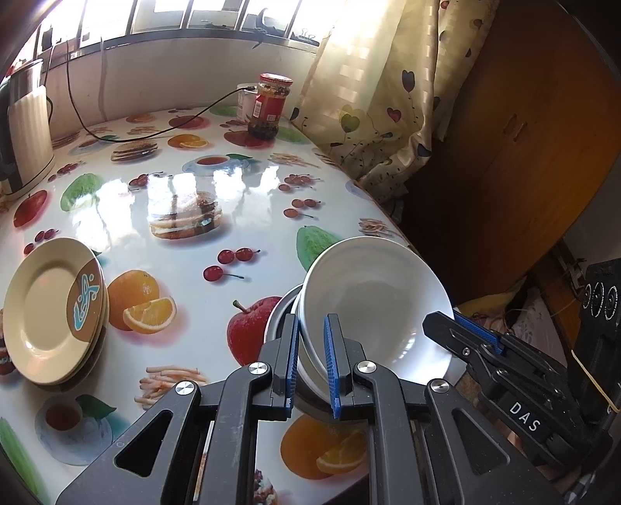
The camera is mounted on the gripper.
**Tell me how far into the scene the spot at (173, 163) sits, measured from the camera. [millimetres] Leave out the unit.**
315

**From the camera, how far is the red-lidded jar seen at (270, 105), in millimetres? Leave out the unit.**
385

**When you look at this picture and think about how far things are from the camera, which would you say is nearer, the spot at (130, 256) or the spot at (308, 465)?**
spot at (308, 465)

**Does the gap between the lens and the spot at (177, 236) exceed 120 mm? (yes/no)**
Yes.

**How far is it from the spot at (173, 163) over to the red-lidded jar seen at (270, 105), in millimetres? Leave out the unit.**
214

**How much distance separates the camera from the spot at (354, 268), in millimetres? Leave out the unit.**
158

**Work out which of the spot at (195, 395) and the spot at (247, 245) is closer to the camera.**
spot at (195, 395)

